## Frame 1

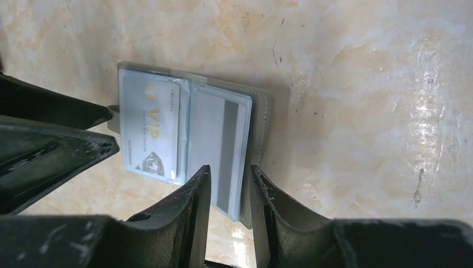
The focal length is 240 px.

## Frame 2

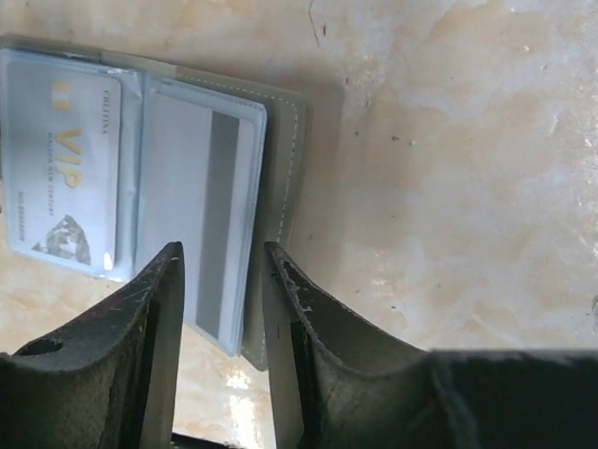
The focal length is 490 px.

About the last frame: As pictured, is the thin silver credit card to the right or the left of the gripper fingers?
left
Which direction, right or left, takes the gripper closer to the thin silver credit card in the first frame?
left
